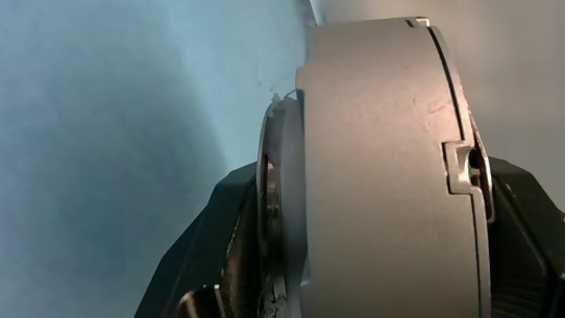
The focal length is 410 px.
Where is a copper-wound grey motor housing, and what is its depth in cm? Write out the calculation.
Pixel: (374, 171)
Edges: (259, 189), (489, 187)
Apparent size = sqrt((489 - 259)**2 + (189 - 187)**2) = 230 px
Real size ~ 4.2 cm
Distance from the camera = focal length * real size / apparent size = 410 * 4.2 / 230 = 7.5 cm
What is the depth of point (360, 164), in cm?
6.9
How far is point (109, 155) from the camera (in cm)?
13.1
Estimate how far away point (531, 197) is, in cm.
7.4
